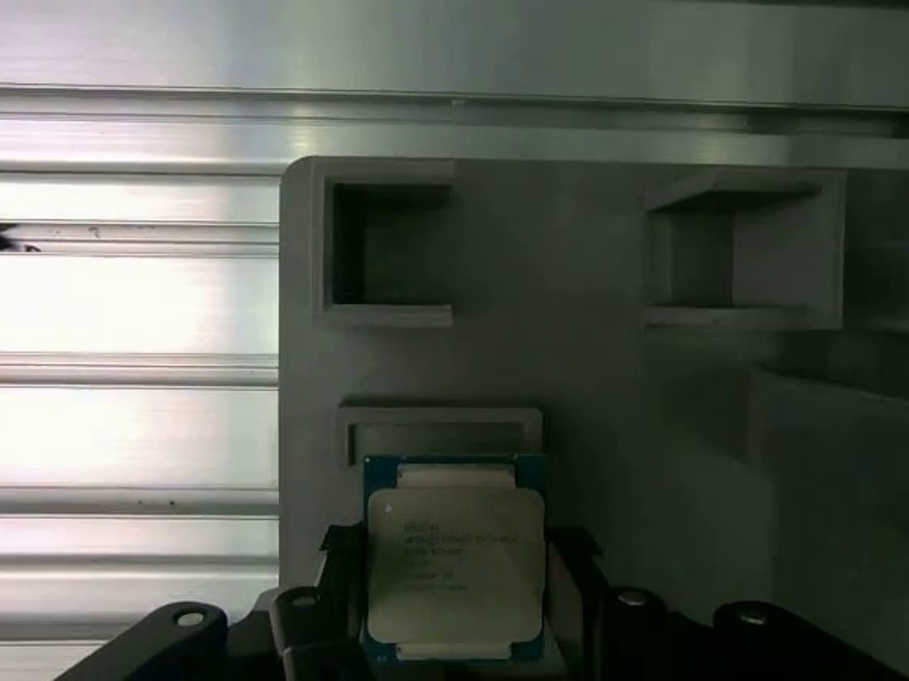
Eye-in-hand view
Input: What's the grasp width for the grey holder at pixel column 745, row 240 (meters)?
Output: 0.049 meters
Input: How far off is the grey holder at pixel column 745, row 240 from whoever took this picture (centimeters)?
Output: 17.6 centimeters
